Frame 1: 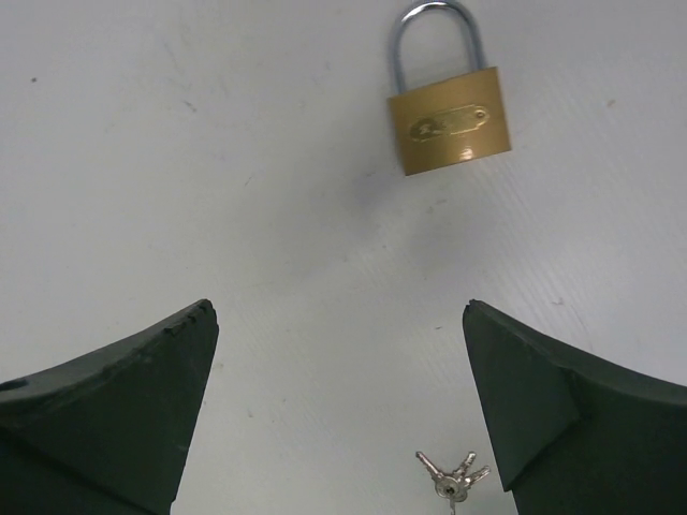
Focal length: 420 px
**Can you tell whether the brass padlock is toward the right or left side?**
right

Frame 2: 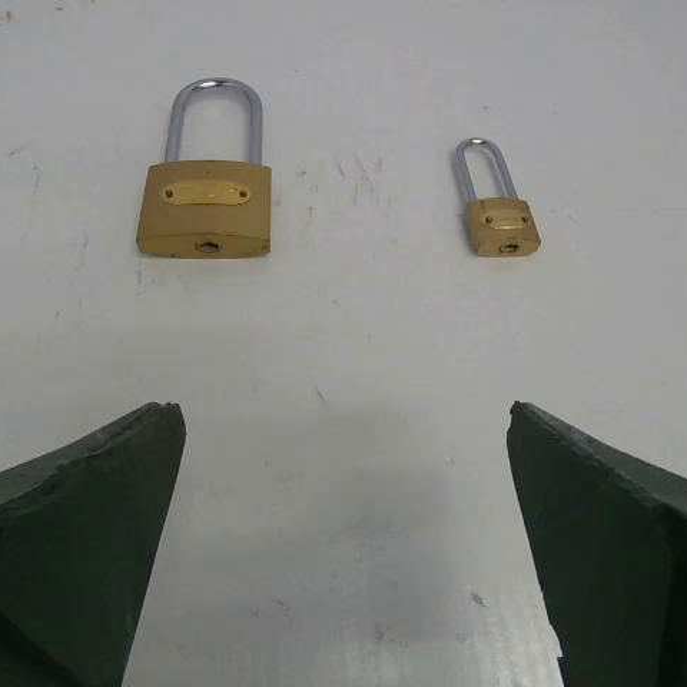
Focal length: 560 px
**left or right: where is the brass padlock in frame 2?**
left

